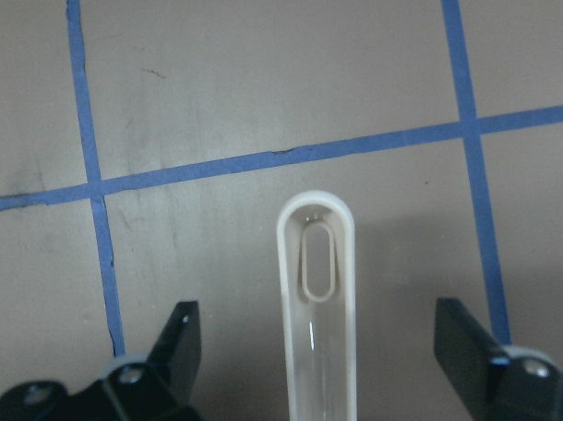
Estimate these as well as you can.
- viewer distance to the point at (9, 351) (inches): 11.7
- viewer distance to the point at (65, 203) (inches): 11.5
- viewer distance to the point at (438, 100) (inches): 9.9
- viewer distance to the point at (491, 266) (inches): 9.7
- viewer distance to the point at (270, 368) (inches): 10.5
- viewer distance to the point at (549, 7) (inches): 9.5
